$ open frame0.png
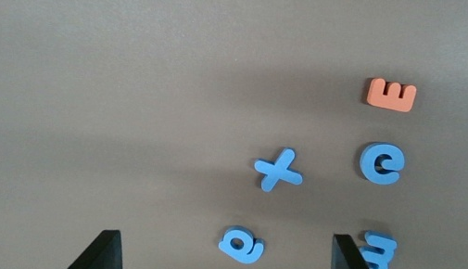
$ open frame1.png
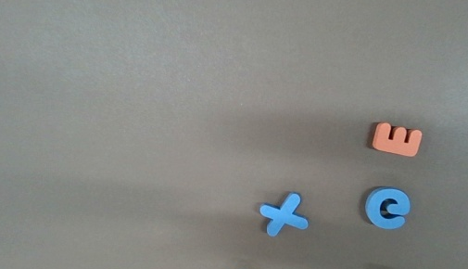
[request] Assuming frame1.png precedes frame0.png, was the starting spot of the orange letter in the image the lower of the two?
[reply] yes
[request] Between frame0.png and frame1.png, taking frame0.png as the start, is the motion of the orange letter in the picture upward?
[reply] no
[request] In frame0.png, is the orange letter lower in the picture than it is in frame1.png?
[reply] no
